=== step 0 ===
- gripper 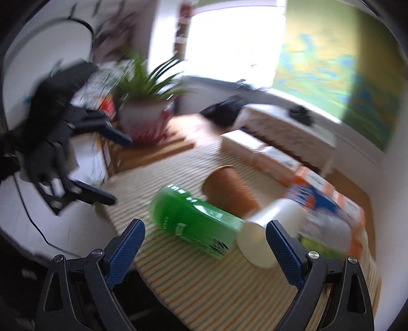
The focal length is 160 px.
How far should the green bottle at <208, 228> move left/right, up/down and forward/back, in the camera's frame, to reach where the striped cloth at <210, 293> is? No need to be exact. Right 0 centimetres, then down 9 centimetres, then back 2 centimetres.
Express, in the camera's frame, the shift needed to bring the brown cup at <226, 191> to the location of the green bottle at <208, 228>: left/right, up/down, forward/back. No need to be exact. Left 3 centimetres, then down 4 centimetres, then back 6 centimetres.
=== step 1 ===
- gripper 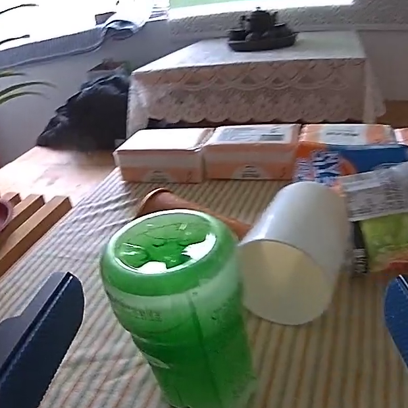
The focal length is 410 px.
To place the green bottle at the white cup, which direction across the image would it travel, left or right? Right.
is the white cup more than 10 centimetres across No.
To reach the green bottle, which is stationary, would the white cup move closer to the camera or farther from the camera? Closer.
